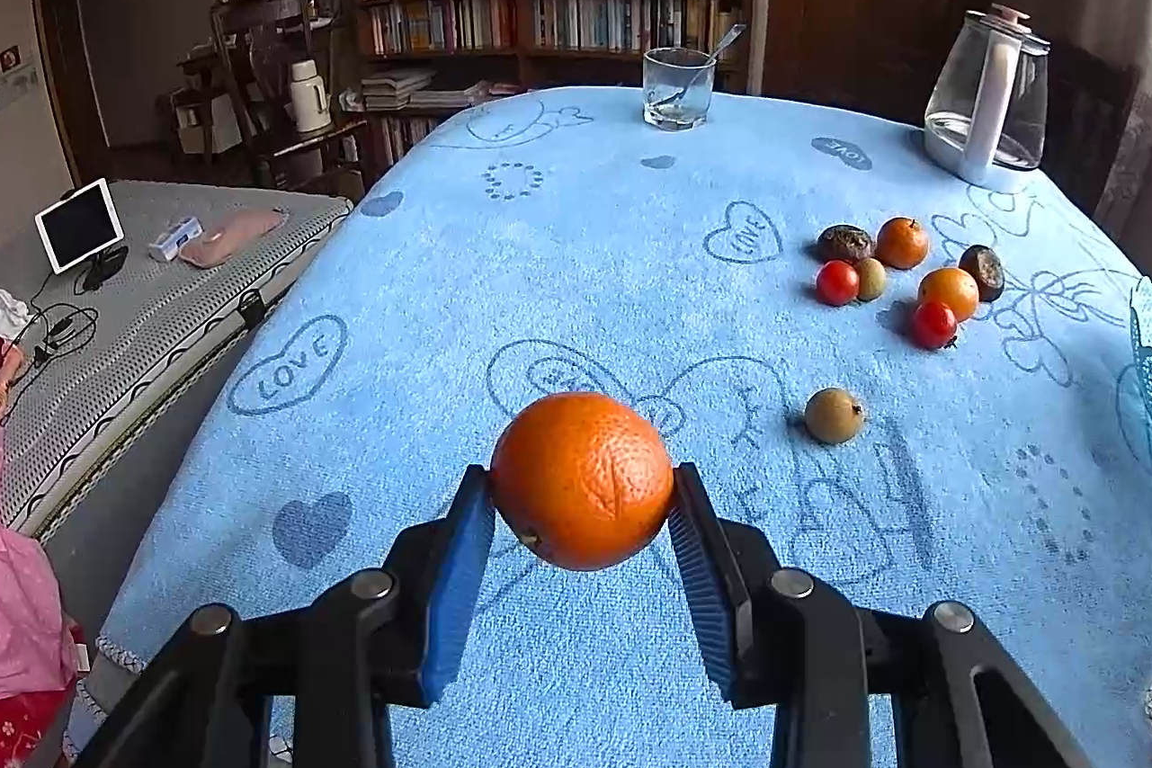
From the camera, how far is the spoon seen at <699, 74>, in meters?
0.506m
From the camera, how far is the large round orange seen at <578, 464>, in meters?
0.101m
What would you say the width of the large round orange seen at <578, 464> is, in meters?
0.036m
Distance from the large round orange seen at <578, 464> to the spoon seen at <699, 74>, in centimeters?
51.2cm
